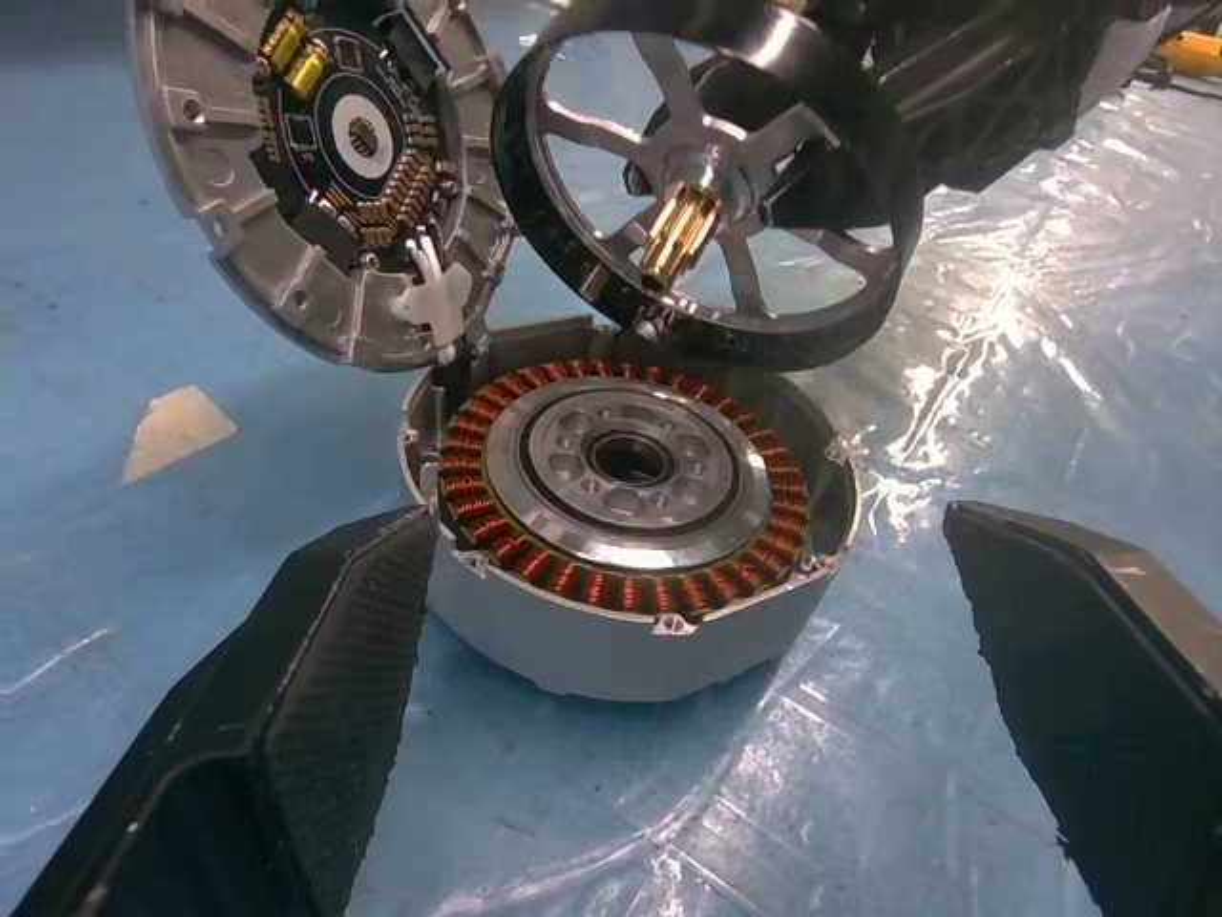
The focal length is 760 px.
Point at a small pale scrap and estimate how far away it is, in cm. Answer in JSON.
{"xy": [172, 432], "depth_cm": 18.3}
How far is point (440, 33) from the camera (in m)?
0.160
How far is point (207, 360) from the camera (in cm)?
20.6
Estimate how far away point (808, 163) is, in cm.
14.6
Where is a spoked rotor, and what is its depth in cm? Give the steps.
Position in the image: (707, 193)
Opposite edges: (498, 172), (922, 193)
Size in pixels = √((922 - 498)² + (193 - 172)²) = 425 px
Real size ≈ 8.6 cm
Distance = focal length × real size / size in pixels = 760 × 8.6 / 425 = 15.4 cm
